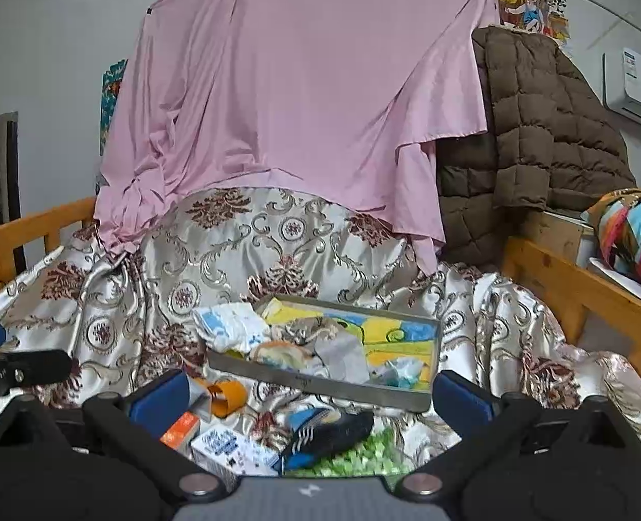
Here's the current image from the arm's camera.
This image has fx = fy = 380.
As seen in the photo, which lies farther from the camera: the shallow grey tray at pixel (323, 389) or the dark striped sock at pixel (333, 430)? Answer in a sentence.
Out of the shallow grey tray at pixel (323, 389) and the dark striped sock at pixel (333, 430), the one further from the camera is the shallow grey tray.
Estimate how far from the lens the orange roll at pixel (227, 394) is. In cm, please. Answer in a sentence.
The orange roll at pixel (227, 394) appears at a camera distance of 46.1 centimeters.
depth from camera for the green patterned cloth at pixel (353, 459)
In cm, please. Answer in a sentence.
From the lens, the green patterned cloth at pixel (353, 459) is about 35.8 centimeters away.
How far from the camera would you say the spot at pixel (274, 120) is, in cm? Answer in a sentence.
Measured from the camera, the spot at pixel (274, 120) is 116.6 centimeters away.
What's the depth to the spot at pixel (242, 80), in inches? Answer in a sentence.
In camera coordinates, the spot at pixel (242, 80) has a depth of 45.2 inches.
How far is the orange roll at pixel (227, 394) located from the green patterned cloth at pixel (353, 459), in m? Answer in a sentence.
Going straight from the orange roll at pixel (227, 394) to the green patterned cloth at pixel (353, 459) covers 0.189 meters.
